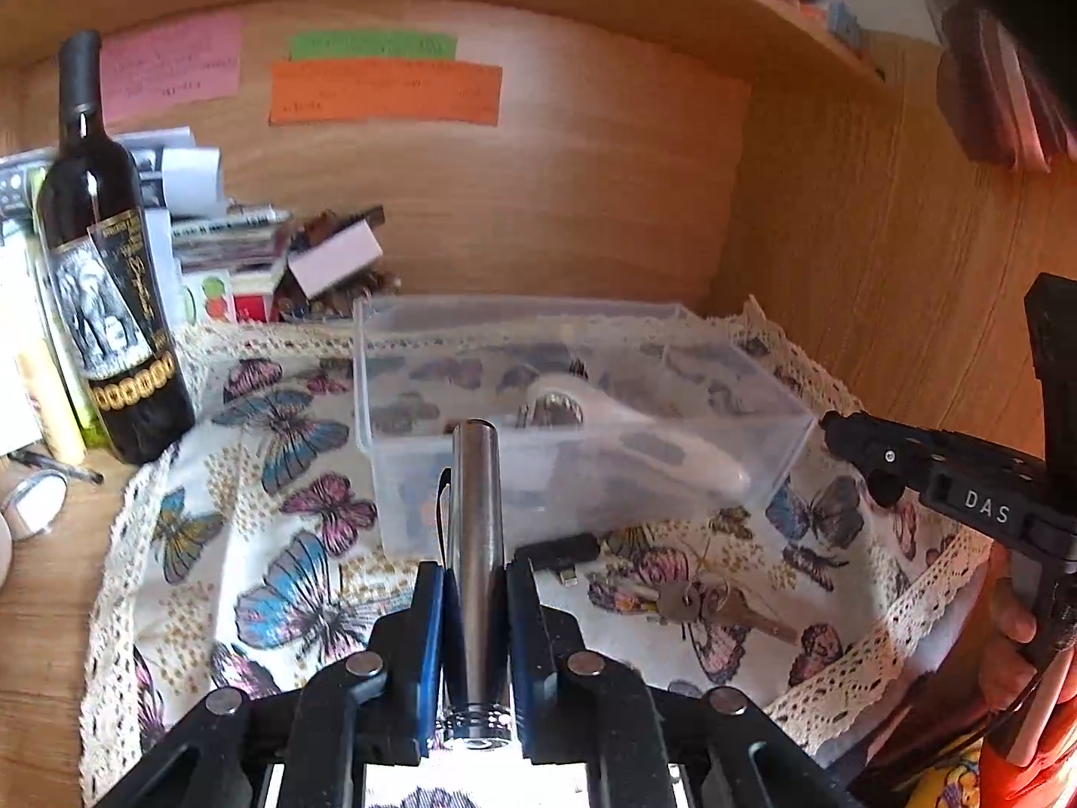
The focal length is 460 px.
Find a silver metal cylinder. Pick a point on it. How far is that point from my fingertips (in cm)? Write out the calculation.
Where the fingertips would meet: pixel (476, 579), depth ≈ 13.1 cm
Silver metal cylinder: pixel (474, 629), depth ≈ 10.2 cm
Ahead = object depth − fingertip depth = 10.2 − 13.1 = -2.9 cm
Right of the fingertips ≈ 0.0 cm
Down from the fingertips ≈ 0.5 cm
Total distance = √(ahead² + right² + down²) = √((-2.9)² + 0.0² + 0.5²) = 2.9 cm
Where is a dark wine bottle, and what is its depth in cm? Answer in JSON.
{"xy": [143, 394], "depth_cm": 23.3}
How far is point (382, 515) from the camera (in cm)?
19.7
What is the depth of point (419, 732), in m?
0.065
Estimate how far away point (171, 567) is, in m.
0.192
